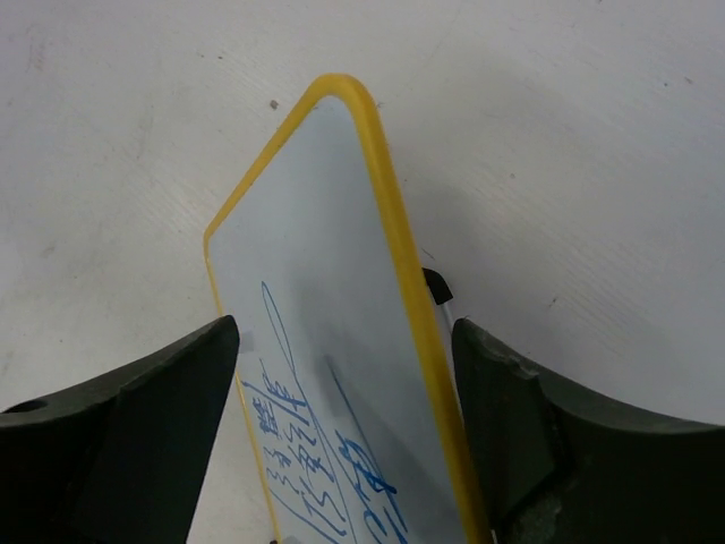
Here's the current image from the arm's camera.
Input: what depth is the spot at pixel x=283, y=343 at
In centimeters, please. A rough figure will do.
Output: The spot at pixel x=283, y=343 sits about 20 cm away.
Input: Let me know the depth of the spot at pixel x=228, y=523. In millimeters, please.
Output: Maybe 325 mm.
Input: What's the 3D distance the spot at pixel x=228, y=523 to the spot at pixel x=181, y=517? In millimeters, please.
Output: I'd say 261 mm.
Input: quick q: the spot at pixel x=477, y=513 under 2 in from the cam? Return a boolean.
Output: False
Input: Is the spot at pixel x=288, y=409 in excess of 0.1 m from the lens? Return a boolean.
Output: True
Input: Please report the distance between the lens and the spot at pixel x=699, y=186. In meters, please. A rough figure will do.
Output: I'd say 0.23 m.
